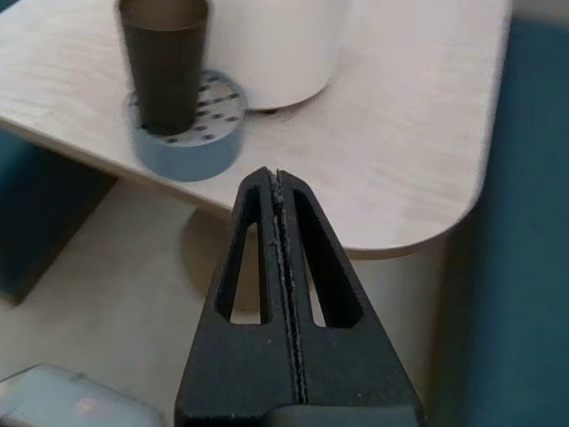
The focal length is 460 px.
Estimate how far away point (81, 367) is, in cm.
104.8
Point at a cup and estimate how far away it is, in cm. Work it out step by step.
Position in the image: (163, 9)
Edges: (130, 65), (204, 50)
Size in the image = √((204 − 130)² + (65 − 50)²) = 76 px
Real size ≈ 6.2 cm
Depth = focal length × real size ÷ size in the image = 460 × 6.2 ÷ 76 = 37.5 cm
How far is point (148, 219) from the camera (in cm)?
127.1
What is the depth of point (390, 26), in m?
0.631
